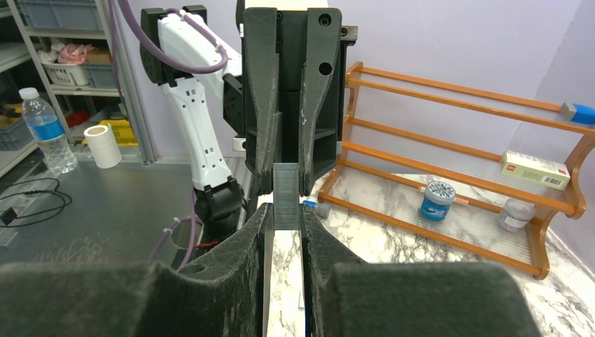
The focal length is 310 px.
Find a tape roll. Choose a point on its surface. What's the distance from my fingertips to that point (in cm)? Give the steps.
Where the fingertips would meet: at (288, 209), depth ≈ 14.9 cm
Tape roll: at (97, 133), depth ≈ 81.0 cm
Ahead = object depth - fingertip depth = 81.0 - 14.9 = 66.1 cm
Right of the fingertips ≈ -53.5 cm
Down from the fingertips ≈ -11.8 cm
Total distance = √(ahead² + right² + down²) = √(66.1² + (-53.5)² + (-11.8)²) = 85.9 cm
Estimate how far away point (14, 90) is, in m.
2.160
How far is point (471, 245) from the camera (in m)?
0.647
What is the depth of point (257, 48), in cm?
18.1
